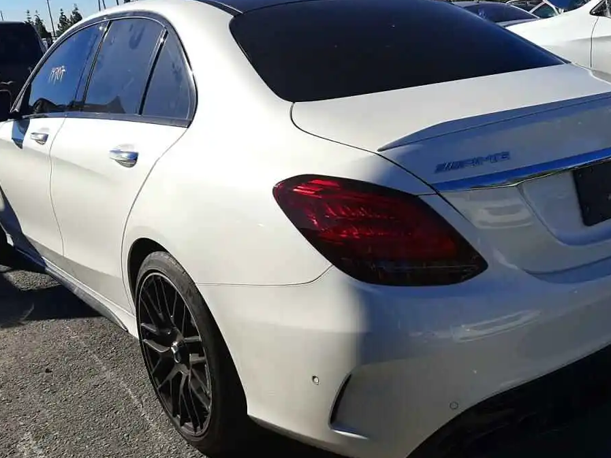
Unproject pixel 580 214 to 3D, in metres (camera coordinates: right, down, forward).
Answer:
(0.77, -0.04, 2.02)

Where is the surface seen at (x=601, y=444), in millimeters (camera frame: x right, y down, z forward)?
(1027, 748, 2503)

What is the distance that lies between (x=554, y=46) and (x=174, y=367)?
15.2ft

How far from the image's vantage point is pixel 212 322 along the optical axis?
7.62 feet

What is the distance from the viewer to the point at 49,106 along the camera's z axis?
396 centimetres

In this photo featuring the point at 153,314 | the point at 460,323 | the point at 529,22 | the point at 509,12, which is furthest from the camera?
the point at 509,12

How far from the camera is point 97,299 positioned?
3416 millimetres

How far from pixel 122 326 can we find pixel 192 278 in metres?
0.96

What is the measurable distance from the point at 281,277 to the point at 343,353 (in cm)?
28

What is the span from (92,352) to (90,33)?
5.18 feet

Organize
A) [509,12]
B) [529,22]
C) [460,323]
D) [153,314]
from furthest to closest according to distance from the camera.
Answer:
[509,12], [529,22], [153,314], [460,323]

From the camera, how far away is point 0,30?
8.91m

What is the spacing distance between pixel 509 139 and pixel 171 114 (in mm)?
1290

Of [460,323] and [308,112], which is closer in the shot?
[460,323]

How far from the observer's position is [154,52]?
9.76ft

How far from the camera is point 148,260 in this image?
8.63 ft

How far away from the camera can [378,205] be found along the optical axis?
186 cm

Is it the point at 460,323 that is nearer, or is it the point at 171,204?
the point at 460,323

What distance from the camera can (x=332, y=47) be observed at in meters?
2.68

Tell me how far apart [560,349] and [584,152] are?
1.84 feet

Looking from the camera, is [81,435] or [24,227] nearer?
[81,435]

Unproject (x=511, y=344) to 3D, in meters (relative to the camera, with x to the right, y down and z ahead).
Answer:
(0.52, 0.29, 1.85)

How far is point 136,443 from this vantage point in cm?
285
